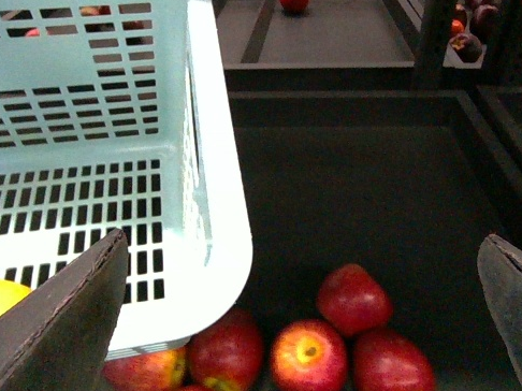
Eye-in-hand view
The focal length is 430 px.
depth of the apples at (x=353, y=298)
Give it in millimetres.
The distance from the camera to the apples at (x=353, y=298) is 441 millimetres.

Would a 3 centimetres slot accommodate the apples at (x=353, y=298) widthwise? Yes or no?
No

